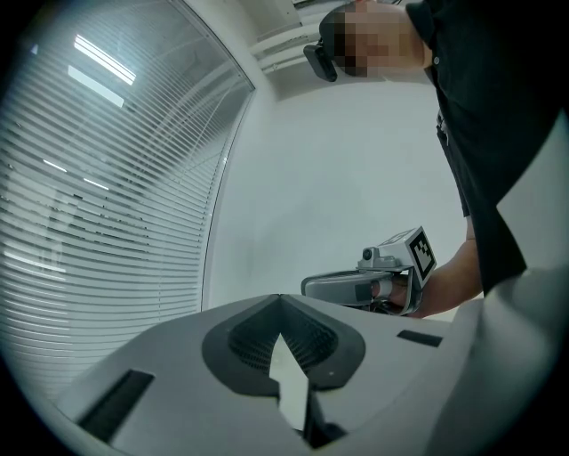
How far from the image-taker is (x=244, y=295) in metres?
0.578

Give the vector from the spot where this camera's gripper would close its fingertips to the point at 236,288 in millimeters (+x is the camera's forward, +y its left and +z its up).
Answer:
(470, 229, -228)

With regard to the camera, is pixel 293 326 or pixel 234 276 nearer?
pixel 293 326

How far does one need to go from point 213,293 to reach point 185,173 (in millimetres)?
506

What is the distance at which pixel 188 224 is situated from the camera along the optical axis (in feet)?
1.435

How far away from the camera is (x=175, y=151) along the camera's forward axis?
36.9cm

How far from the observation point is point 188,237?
1.430 ft

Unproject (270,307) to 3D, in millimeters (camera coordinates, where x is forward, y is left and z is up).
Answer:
(88, 10, -57)

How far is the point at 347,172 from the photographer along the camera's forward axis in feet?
1.856

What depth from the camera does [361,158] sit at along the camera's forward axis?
55.7cm

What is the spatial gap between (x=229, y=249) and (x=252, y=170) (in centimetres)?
43.9

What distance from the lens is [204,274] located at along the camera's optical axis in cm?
49.1

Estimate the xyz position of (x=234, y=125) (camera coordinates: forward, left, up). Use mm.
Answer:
(631, 284, 591)

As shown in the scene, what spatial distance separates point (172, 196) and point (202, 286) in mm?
363

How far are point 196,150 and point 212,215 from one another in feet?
0.925

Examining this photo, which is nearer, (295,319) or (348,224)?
(295,319)

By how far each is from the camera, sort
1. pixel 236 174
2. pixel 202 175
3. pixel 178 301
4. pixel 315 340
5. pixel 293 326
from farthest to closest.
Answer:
pixel 236 174
pixel 202 175
pixel 178 301
pixel 293 326
pixel 315 340

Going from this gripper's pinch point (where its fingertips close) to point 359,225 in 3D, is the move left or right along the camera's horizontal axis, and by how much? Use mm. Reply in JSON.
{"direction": "right", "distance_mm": 299}

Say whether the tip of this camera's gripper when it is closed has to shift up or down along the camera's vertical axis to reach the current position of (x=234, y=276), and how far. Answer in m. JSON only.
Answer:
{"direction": "down", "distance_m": 0.172}

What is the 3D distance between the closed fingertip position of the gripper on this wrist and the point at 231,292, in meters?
0.578

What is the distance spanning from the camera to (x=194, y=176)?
45.4cm

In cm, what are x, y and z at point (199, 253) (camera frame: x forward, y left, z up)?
(47.9, 33.6, -10.0)

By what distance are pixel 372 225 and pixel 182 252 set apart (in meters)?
0.730

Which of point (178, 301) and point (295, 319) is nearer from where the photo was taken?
point (295, 319)

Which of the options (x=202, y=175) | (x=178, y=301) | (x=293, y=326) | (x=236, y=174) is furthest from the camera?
(x=236, y=174)

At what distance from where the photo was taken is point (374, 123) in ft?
1.871

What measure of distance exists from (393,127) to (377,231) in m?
0.635
